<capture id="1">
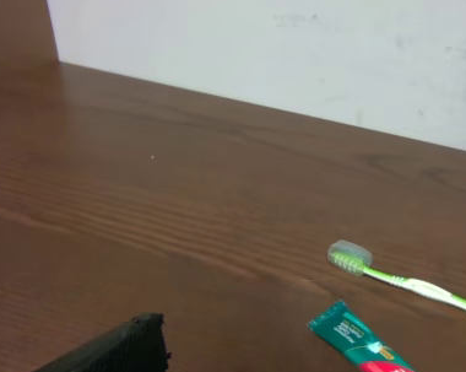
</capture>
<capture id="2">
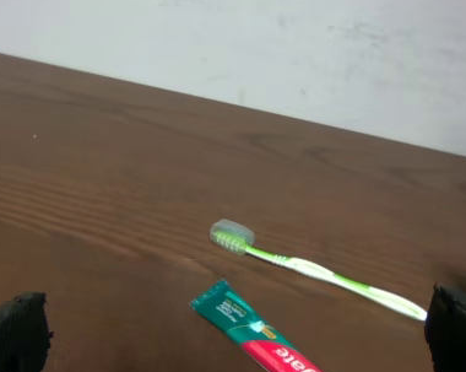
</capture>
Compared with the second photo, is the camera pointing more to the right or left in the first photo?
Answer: left
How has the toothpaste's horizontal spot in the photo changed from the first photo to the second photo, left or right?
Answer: left
